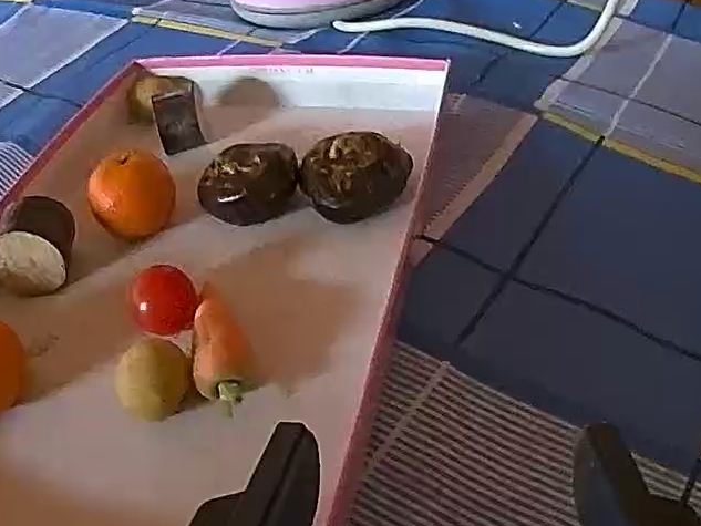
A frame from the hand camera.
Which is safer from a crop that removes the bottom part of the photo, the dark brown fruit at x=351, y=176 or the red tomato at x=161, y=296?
the dark brown fruit
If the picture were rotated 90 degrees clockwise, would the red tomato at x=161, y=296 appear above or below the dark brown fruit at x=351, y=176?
above
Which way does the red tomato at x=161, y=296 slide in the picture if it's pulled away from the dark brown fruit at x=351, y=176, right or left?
left
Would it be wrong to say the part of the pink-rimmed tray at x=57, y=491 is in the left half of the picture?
no
